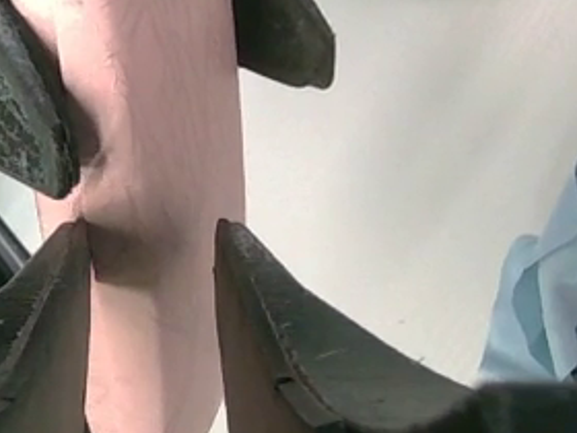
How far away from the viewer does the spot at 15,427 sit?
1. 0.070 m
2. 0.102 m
1. 0.070 m
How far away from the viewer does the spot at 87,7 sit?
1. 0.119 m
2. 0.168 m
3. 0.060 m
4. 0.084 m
1. 0.119 m
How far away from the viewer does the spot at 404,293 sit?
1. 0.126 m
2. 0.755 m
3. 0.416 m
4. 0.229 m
3. 0.416 m
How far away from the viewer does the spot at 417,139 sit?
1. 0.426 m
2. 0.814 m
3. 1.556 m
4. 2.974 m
1. 0.426 m
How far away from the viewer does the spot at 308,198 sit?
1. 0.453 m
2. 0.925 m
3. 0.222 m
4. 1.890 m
1. 0.453 m
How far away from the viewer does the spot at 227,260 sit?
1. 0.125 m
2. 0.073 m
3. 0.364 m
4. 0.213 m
1. 0.125 m
